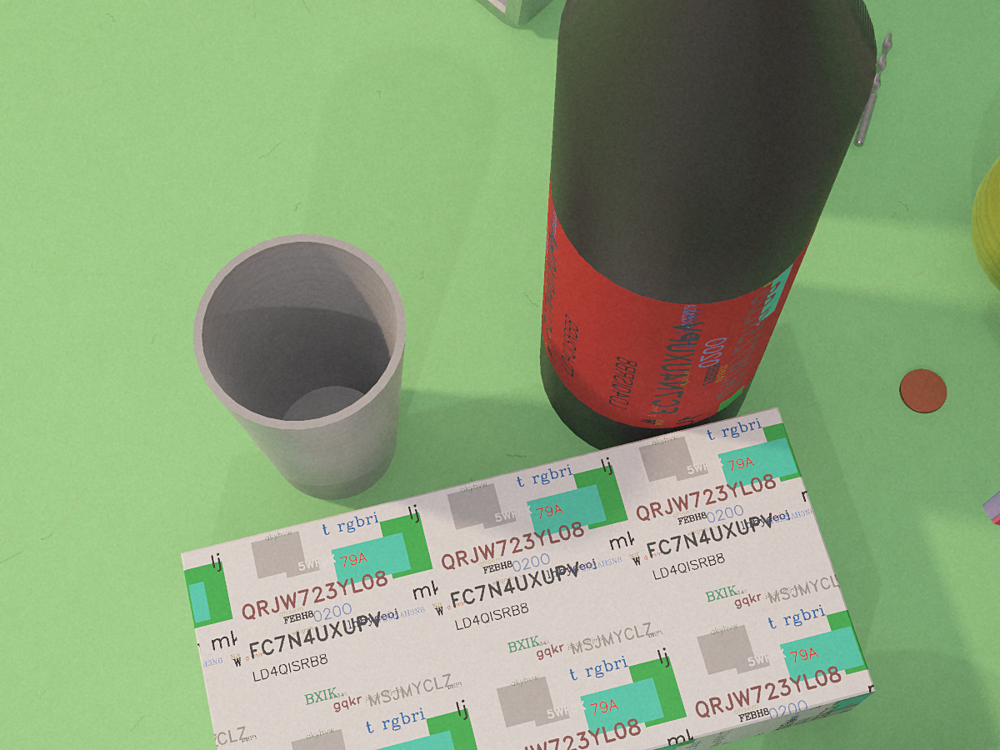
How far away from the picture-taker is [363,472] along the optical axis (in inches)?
23.28

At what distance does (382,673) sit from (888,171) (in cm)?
31.5

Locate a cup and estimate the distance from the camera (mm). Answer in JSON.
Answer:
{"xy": [307, 358], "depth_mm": 608}

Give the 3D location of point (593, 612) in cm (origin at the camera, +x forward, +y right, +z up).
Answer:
(55.6, 3.4, -8.6)

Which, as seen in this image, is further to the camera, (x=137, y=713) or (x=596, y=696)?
(x=137, y=713)

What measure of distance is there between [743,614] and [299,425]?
0.579 feet

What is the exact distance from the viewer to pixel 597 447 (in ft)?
2.051

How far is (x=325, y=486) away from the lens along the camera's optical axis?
593 mm

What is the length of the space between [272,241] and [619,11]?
0.595 feet

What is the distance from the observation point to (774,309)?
51.8cm

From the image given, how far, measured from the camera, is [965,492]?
2.031 feet

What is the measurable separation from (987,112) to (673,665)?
302 mm

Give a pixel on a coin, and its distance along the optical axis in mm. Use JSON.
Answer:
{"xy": [922, 391], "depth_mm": 633}

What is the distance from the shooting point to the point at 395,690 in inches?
21.51

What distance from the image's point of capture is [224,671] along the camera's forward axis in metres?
0.549

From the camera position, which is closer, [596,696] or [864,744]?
[596,696]

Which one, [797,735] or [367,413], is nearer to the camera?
[367,413]

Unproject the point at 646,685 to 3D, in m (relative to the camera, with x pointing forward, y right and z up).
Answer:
(0.547, 0.052, -0.111)

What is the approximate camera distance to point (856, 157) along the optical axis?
0.676 m
